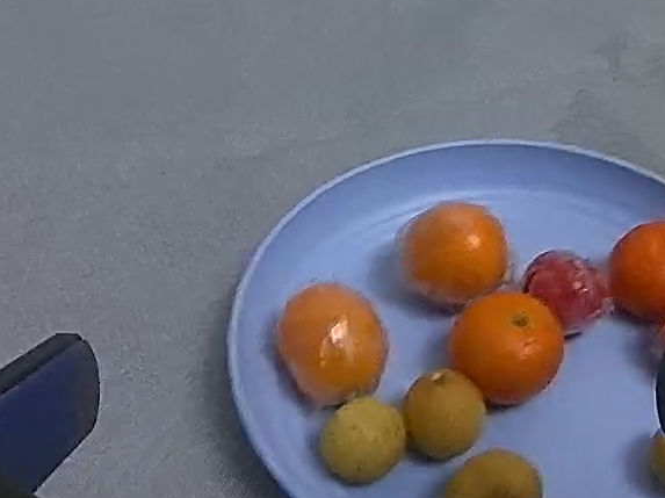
<question>For grasp planning, which is the physically smaller object: the yellow fruit at x=443, y=411 or the orange at x=508, y=343?</question>
<answer>yellow fruit</answer>
<question>i want the orange at x=508, y=343 where the yellow fruit at x=443, y=411 is. how far left/right, up/down and forward/back in camera terms? [meters] Count right and down and forward as positive.</question>
<answer>(-0.022, 0.019, -0.013)</answer>
<question>how far and which way, in camera directions (left/right, up/down, forward/back), is the orange at x=508, y=343 from the plate at x=585, y=432? [meters] Use signs: + is right and down and forward.</question>
<answer>(-0.028, -0.034, -0.003)</answer>
